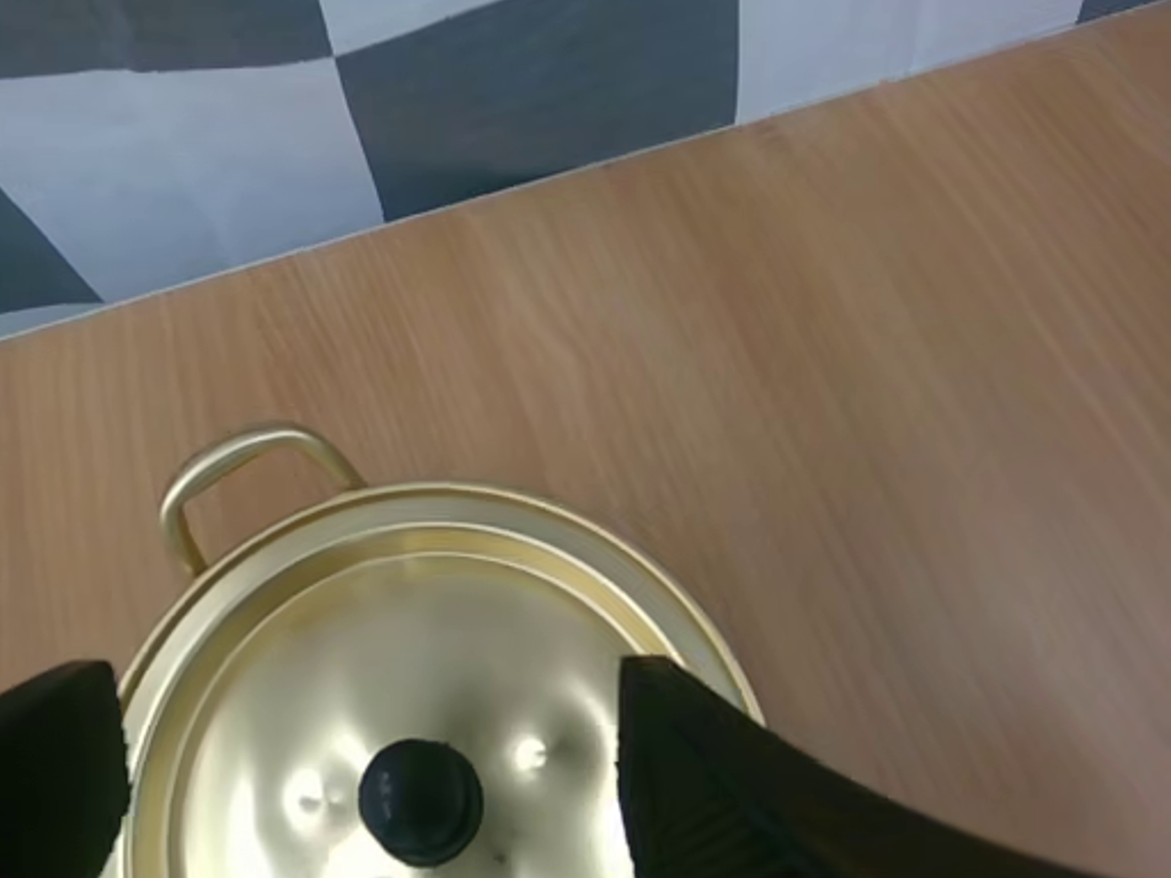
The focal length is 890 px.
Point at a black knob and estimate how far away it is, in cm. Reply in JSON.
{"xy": [421, 801], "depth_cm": 19.3}
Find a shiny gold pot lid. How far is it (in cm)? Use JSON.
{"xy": [462, 616], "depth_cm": 24.0}
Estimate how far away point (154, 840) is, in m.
0.222
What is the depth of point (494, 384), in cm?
34.0
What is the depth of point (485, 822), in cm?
21.5
